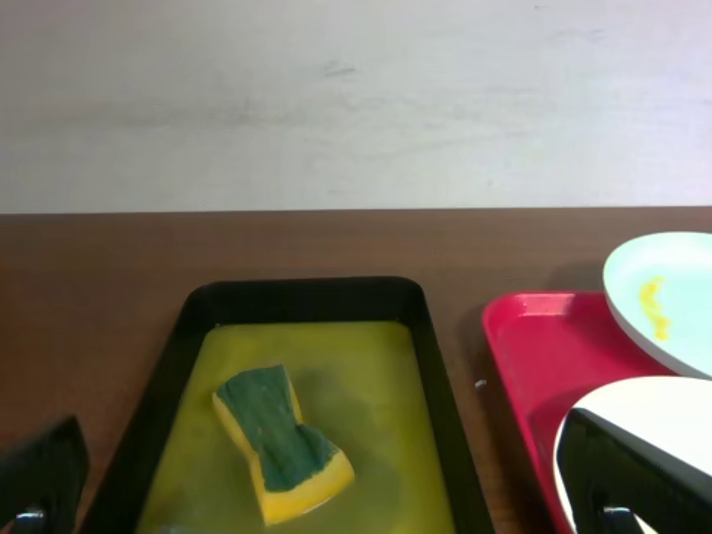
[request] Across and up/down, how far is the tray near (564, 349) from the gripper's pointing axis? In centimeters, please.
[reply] Right 18.1 cm and down 14.5 cm.
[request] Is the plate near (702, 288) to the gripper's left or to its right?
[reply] Right.
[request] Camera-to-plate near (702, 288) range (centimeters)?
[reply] 39.9 cm.
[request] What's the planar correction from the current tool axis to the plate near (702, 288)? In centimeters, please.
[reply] Right 31.3 cm and down 11.9 cm.
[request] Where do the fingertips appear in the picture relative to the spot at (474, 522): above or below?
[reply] Above.
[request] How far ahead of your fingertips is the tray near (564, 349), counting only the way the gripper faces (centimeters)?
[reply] 23.1 cm.
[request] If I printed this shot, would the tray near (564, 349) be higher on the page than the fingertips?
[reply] Yes.
